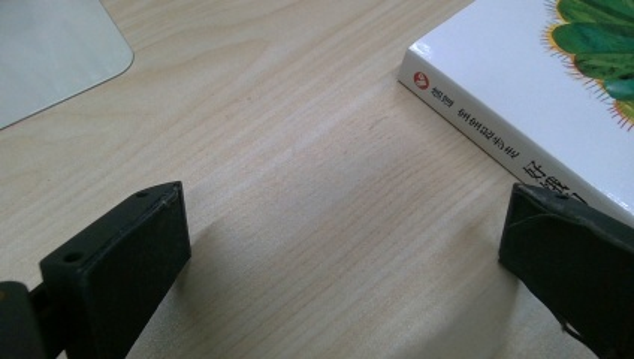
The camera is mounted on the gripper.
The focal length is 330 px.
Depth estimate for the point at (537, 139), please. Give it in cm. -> 9.7 centimetres
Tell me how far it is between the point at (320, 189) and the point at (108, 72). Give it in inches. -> 3.9 inches
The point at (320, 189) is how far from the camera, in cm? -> 10.7 centimetres
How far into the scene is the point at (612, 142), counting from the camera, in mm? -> 95 millimetres
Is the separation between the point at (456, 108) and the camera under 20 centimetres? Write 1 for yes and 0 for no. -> 1
